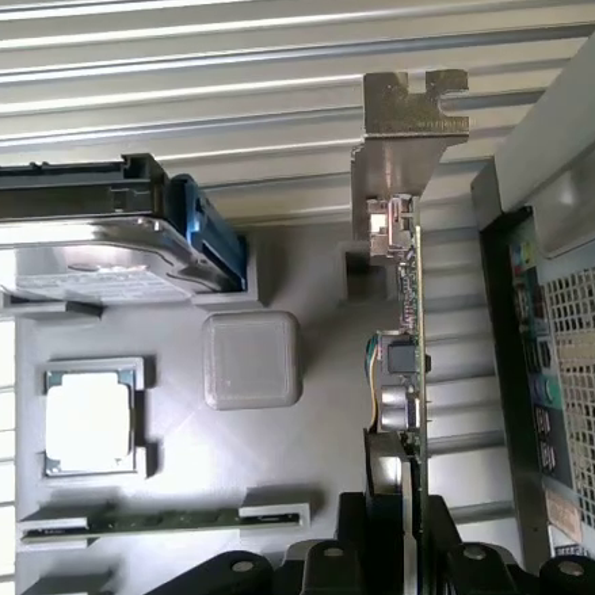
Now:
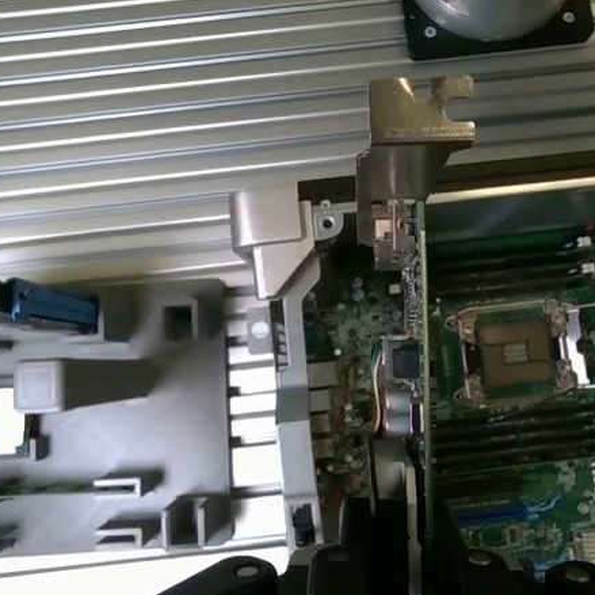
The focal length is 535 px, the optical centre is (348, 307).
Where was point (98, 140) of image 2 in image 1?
[218, 31]
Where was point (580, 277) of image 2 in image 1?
out of view
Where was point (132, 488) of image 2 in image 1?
[295, 518]
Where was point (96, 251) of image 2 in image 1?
[220, 182]
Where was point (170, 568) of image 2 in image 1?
out of view
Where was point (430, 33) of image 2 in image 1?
out of view
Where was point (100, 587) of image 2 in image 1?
out of view
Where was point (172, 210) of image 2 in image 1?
[327, 128]
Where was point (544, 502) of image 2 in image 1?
out of view
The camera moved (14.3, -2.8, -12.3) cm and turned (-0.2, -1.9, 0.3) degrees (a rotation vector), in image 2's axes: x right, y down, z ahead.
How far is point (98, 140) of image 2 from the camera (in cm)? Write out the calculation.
Same point in image 1: (218, 31)
Lens distortion: small
Corrected for the turn = (218, 31) rotated by (0.2, 1.9, -0.3) degrees = (235, 31)
Disparity in x = 235 - 98 = 137 px
Pixels from centre = 235 - 348 = -113 px
Depth = (focal length × move right - pixels from centre × move ahead) / disparity = (535 × 14.3 - (-113) × (-12.3)) / 137 = (7650.5 - 1389.9) / 137 = 6260.6 / 137 = 45.7 cm
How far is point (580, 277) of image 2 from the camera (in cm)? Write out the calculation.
Same point in image 1: out of view, so can't triangulate
Estimated depth ≈ 41.1 cm
